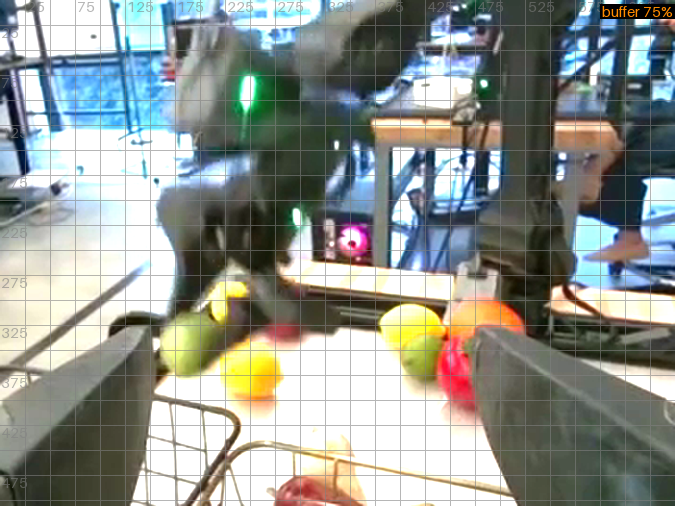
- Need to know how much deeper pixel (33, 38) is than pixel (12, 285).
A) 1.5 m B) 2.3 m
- A) 1.5 m
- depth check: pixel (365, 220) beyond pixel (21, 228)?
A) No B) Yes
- A) No
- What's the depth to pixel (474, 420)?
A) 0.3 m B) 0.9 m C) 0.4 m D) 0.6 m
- D) 0.6 m
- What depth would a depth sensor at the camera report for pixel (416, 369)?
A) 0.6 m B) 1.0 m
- A) 0.6 m
